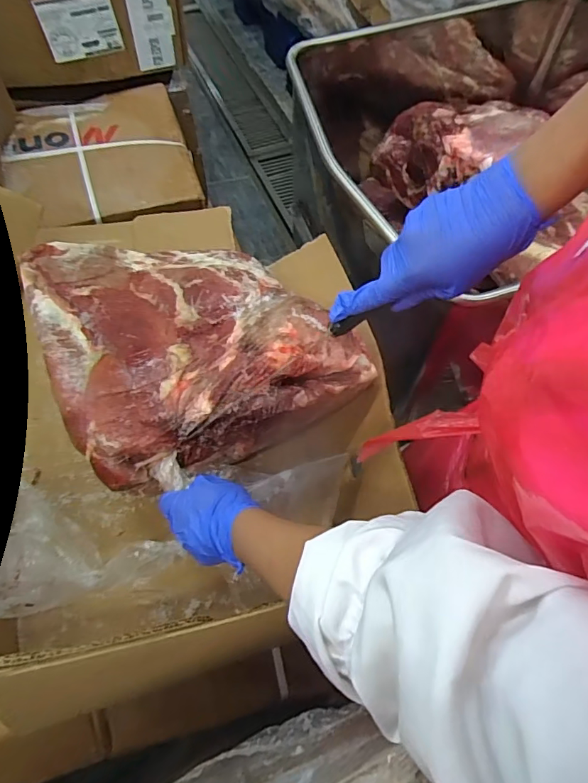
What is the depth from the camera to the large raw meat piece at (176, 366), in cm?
59.8
